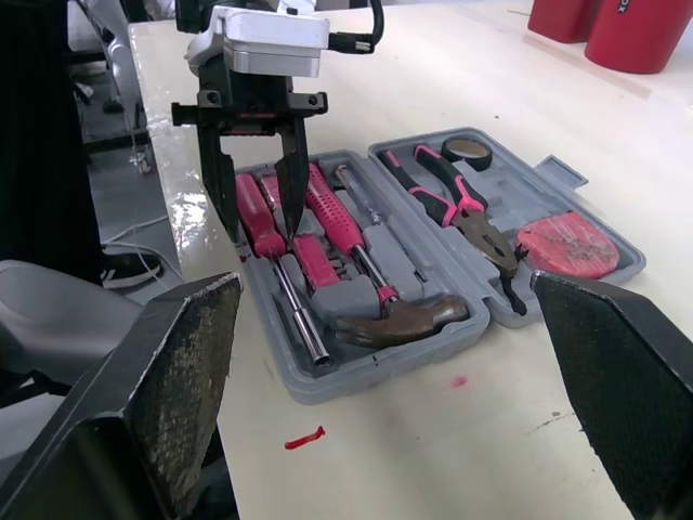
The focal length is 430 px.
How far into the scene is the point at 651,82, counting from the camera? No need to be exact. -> 56 centimetres
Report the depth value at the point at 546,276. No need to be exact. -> 10 centimetres
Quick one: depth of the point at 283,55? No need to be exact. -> 18 centimetres
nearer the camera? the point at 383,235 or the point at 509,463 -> the point at 509,463
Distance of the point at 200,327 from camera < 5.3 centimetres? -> no
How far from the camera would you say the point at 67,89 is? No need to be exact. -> 79 centimetres
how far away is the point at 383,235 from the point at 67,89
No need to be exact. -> 81 centimetres
